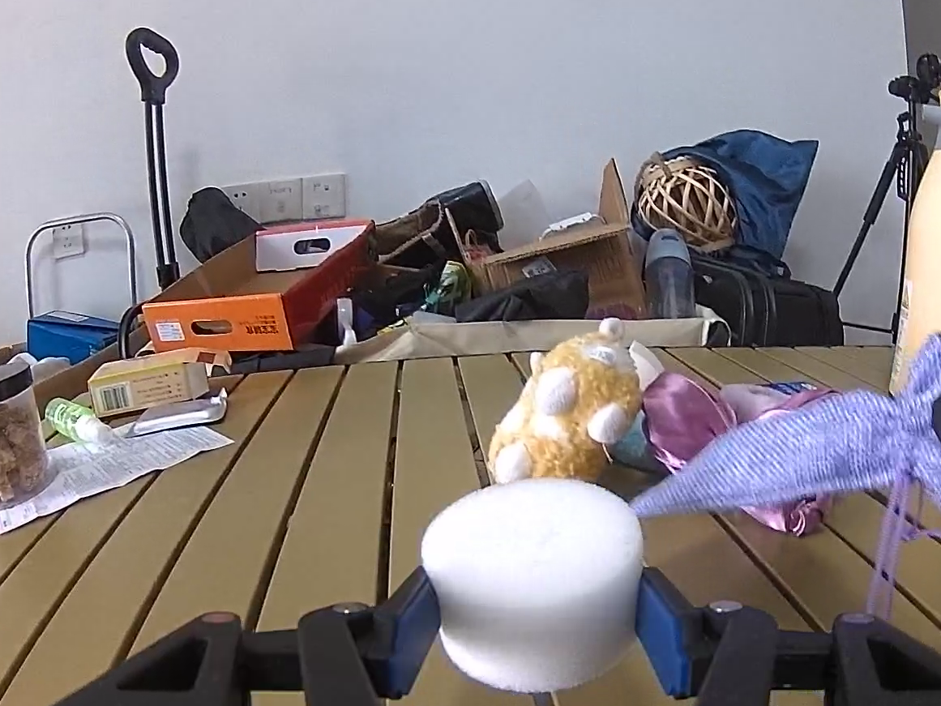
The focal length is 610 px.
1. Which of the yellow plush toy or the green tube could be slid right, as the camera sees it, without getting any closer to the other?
the yellow plush toy
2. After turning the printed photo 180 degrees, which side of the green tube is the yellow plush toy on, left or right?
left
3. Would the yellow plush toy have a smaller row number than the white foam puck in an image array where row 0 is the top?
yes
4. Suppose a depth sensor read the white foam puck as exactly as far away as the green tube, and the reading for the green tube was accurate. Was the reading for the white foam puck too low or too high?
too high
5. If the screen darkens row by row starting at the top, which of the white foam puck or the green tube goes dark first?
the green tube
